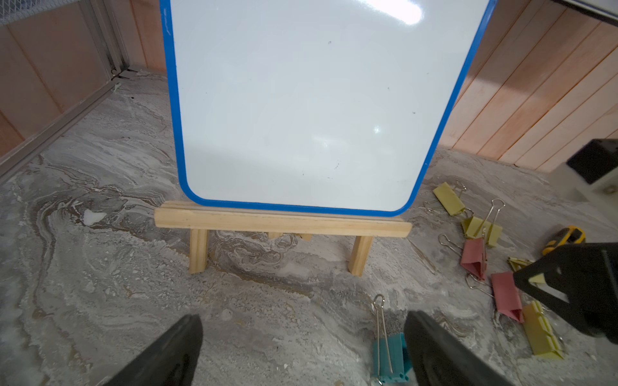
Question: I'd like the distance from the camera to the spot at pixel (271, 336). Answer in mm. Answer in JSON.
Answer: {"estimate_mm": 204}

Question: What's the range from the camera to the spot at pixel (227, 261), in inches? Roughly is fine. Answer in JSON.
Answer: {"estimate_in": 9}

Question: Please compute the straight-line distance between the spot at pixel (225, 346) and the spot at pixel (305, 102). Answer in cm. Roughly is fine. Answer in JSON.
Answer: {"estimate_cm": 20}

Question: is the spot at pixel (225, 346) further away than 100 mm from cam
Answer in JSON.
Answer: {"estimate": true}

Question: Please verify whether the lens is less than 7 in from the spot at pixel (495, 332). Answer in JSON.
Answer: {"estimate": false}

